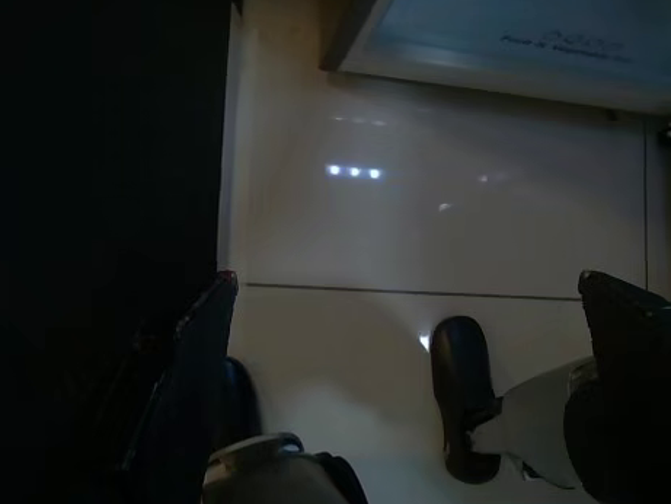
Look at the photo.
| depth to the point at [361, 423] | 633 millimetres |
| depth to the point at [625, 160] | 736 millimetres |
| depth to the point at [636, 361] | 84 millimetres |
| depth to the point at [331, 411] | 628 millimetres |
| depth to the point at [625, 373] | 87 millimetres |
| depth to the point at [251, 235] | 625 millimetres |
